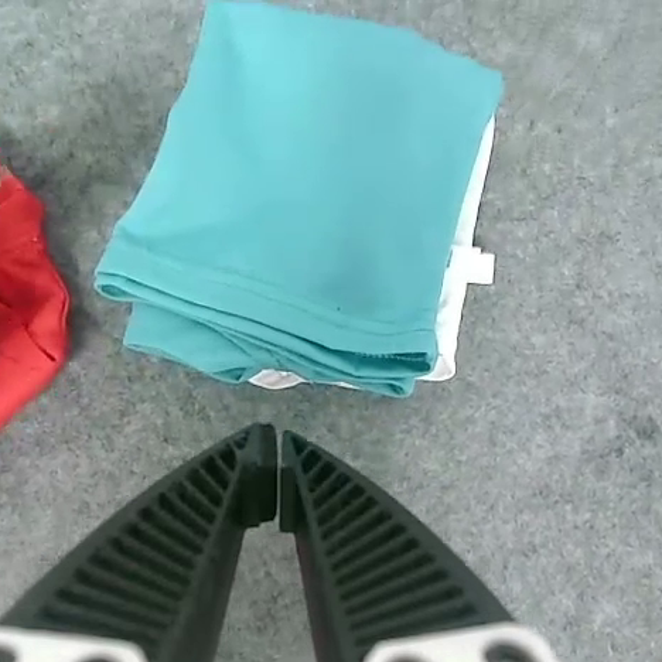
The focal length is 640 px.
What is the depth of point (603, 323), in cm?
33.2
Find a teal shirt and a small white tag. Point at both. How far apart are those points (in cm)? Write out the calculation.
Teal shirt: at (307, 198), depth ≈ 28.0 cm
Small white tag: at (471, 266), depth ≈ 29.4 cm
Offset across the image ≈ 8.0 cm
Depth offset = 29.4 - 28.0 = 1.4 cm
Total distance = sqrt(offset across the image^2 + depth offset^2) = sqrt(8.0^2 + 1.4^2) = 8.1 cm
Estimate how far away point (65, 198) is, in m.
0.30
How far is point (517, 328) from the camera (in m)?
0.33
